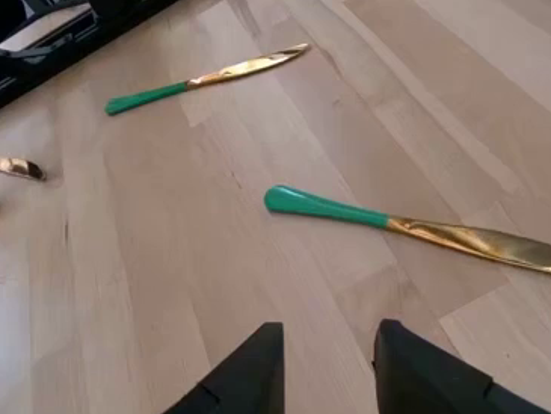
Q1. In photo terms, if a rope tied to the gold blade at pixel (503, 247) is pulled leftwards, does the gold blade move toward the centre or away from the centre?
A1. toward the centre

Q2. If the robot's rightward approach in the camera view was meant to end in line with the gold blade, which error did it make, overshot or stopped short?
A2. stopped short

